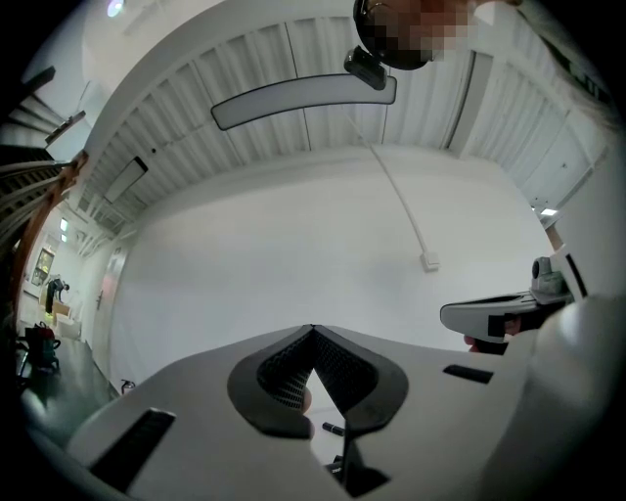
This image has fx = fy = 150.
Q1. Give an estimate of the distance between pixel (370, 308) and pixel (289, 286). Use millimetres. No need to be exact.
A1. Roughly 384 millimetres in a straight line.

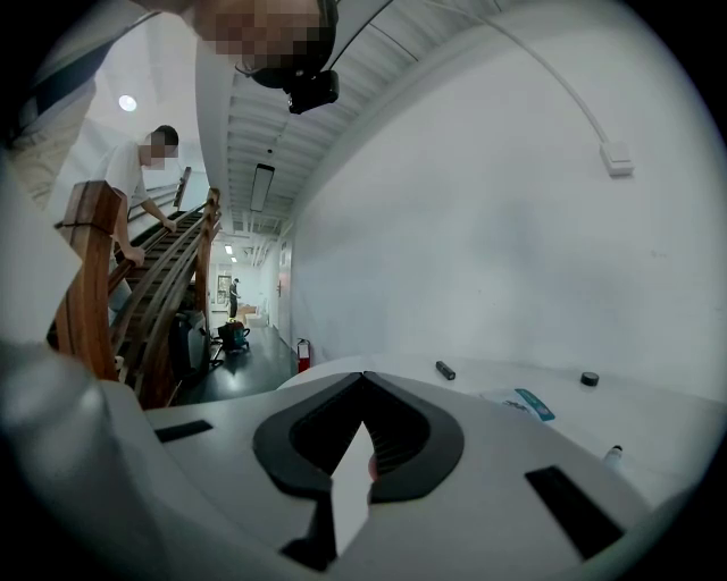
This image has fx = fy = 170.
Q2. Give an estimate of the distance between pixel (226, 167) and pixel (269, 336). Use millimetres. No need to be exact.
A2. Roughly 2987 millimetres in a straight line.

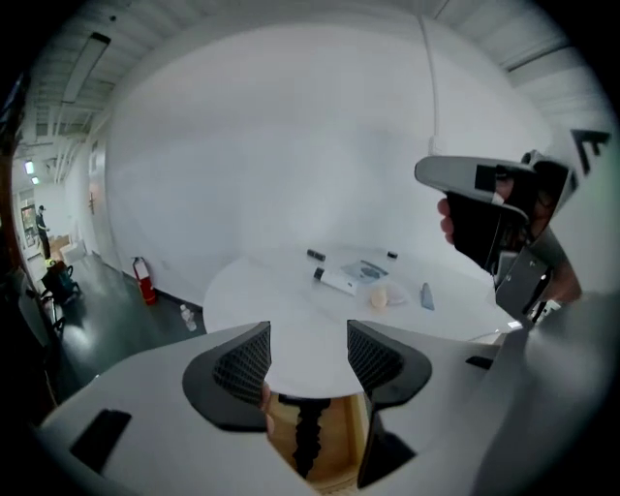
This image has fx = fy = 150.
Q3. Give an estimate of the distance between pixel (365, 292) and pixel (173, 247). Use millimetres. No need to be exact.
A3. Roughly 1219 millimetres in a straight line.

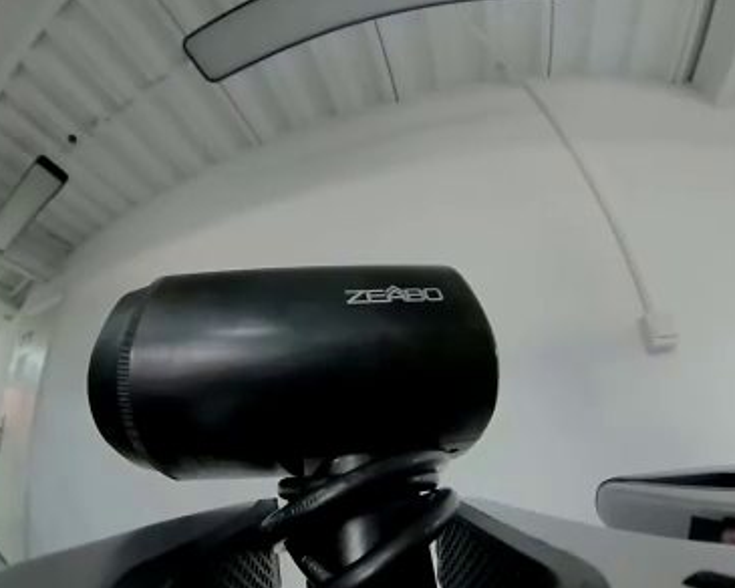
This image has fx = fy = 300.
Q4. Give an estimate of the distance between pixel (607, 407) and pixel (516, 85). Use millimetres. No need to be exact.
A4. Roughly 1309 millimetres in a straight line.

